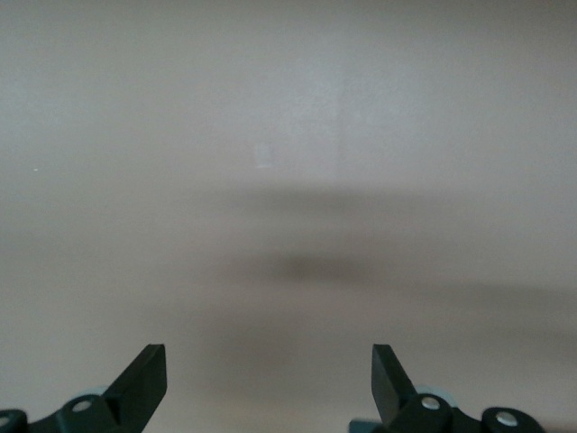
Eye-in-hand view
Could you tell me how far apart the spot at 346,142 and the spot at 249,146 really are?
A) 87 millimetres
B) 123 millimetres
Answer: B) 123 millimetres
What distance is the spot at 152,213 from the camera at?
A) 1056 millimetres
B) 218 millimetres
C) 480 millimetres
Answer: C) 480 millimetres
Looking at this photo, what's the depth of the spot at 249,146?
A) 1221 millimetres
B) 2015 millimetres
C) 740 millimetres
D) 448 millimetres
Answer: D) 448 millimetres
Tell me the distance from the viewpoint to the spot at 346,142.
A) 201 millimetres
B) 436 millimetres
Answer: B) 436 millimetres
